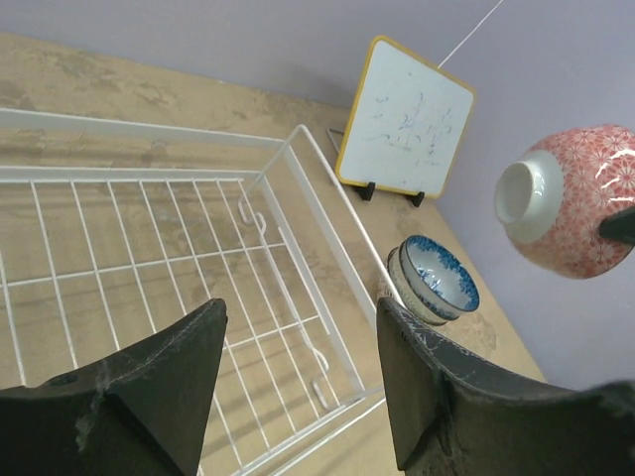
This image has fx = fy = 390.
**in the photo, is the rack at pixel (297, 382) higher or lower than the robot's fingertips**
Lower

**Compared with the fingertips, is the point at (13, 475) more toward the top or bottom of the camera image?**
Bottom

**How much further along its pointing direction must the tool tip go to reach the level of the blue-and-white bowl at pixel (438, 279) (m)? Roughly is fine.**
0.24 meters

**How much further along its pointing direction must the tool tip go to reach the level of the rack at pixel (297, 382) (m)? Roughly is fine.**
0.07 meters

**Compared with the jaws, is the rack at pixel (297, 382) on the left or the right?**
Left

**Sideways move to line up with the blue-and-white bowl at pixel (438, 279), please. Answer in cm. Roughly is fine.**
17 centimeters to the right

